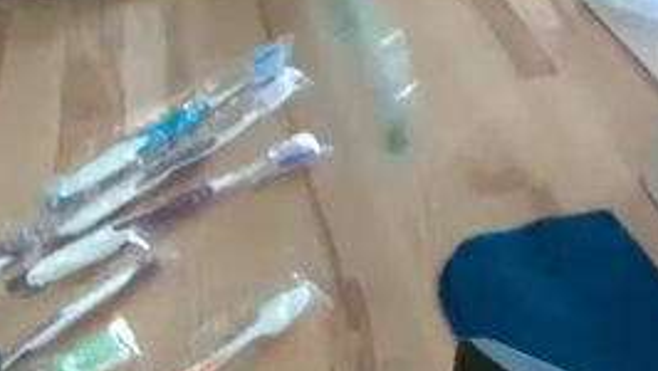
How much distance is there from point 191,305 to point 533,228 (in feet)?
0.562

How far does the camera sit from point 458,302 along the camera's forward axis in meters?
0.381

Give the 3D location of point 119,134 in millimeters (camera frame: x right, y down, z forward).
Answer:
(-127, -31, 479)

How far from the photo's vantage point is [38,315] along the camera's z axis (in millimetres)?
368

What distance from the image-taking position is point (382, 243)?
41.2 centimetres

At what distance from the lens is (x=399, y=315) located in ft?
1.236

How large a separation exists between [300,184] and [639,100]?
20.4cm

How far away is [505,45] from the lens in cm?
55.0

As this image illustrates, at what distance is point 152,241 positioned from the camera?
1.342 feet

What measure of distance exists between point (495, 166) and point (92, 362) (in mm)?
241

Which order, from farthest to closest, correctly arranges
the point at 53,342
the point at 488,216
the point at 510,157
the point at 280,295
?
the point at 510,157, the point at 488,216, the point at 280,295, the point at 53,342

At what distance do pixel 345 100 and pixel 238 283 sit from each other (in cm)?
16.1

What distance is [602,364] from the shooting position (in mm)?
357

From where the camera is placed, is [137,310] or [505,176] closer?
[137,310]

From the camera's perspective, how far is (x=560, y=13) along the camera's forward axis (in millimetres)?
577

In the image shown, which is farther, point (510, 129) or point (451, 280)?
point (510, 129)

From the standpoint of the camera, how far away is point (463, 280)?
0.392 meters

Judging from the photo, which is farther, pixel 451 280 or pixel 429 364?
pixel 451 280

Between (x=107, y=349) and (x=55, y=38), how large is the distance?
0.301 m

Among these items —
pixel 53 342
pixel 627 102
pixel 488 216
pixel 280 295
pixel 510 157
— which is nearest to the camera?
pixel 53 342

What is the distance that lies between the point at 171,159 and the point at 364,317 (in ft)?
0.509

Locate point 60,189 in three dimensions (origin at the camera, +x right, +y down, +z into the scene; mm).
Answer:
(-151, 1, 438)

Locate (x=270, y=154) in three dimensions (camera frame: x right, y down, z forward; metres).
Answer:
(-0.034, -0.017, 0.463)
